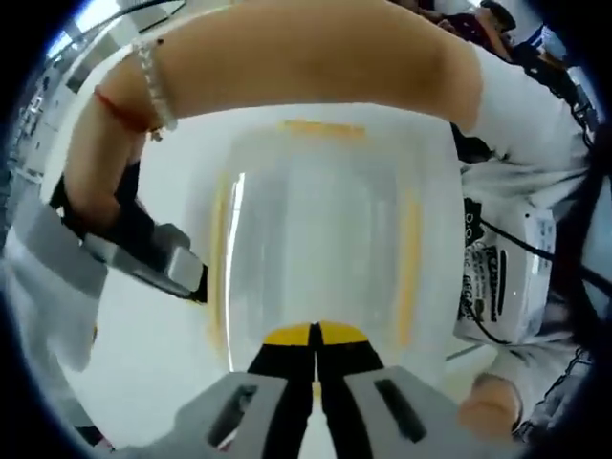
how far is pixel (225, 130) from pixel (176, 161) in real life
Roughly 74 mm.

Give an estimate of the distance between pixel (258, 270) and pixel (229, 289).
The distance is about 40 mm.

Depth estimate for pixel (225, 130), please.
I'd estimate 212 mm.

Along the viewing direction, how far away is pixel (240, 204)?
It's roughly 205 mm from the lens.

Looking at this photo, what's the depth of pixel (193, 120)?
Looks like 211 mm.

How far off is pixel (255, 286) from whoever took this picture?
It's roughly 198 mm from the lens.

How far does the camera sit from pixel (229, 289)?
The camera is 196 mm from pixel (229, 289).

